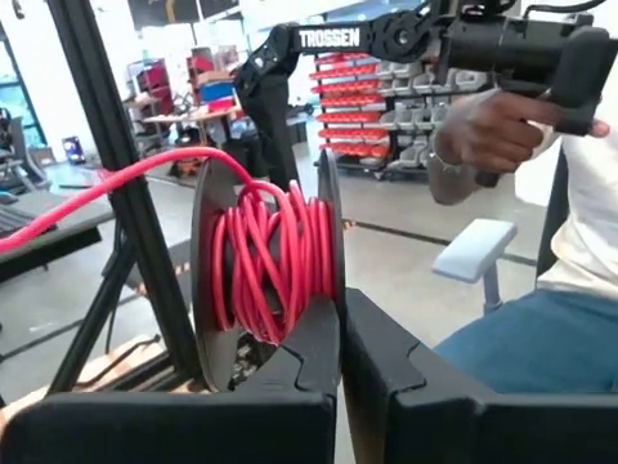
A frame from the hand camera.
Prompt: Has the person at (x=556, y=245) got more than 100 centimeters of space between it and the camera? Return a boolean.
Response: false

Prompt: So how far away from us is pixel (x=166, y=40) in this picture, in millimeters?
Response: 5254 millimeters

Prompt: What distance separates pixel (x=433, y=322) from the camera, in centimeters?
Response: 181.7 centimeters

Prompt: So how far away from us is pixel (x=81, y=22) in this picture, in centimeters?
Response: 45.1 centimeters

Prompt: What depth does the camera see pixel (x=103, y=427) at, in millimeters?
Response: 34 millimeters

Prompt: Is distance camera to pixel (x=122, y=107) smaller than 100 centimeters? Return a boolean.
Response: true

